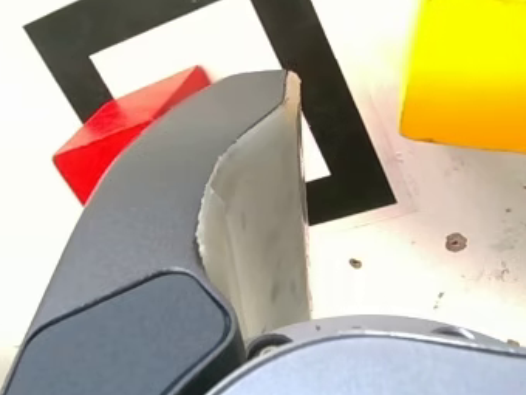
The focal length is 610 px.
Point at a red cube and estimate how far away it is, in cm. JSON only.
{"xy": [127, 116], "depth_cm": 18.5}
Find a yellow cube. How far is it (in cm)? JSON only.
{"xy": [505, 28], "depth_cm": 13.9}
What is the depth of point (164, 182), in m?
0.088
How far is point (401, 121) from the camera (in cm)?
15.5
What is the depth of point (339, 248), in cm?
22.8
